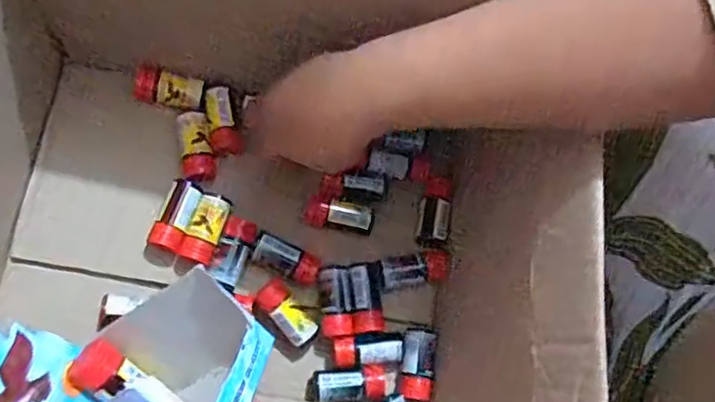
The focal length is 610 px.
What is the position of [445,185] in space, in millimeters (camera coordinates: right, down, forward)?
(69, -12, 484)

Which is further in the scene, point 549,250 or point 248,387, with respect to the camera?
point 549,250

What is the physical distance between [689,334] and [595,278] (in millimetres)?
98

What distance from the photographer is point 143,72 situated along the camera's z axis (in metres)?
0.469

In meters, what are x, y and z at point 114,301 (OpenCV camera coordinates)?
(-0.172, 0.072, 0.431)

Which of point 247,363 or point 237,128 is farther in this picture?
point 237,128

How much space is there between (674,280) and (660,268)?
0.035 ft

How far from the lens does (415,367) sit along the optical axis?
0.460 metres

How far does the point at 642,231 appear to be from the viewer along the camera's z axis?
39.1 centimetres

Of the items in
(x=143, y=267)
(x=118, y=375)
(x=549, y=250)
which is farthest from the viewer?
(x=143, y=267)

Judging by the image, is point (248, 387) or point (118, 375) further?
point (118, 375)

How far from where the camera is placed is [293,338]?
45.0 cm

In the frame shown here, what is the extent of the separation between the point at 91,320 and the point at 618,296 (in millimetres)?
357

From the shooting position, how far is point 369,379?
0.453 metres

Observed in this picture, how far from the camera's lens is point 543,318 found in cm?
34.0

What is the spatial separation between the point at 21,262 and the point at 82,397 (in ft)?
0.526

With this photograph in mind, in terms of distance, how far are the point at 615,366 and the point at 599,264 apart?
10.2cm

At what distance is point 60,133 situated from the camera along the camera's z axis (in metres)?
0.457

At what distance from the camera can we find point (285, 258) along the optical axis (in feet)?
1.514

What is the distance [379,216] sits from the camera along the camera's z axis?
0.494m

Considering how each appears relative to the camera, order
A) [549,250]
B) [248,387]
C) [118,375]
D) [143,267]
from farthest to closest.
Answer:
[143,267] → [549,250] → [118,375] → [248,387]

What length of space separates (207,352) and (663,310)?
271mm

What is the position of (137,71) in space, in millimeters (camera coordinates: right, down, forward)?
(-168, -99, 468)
